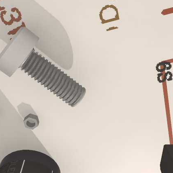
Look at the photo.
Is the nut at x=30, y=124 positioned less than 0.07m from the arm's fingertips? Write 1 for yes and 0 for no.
0
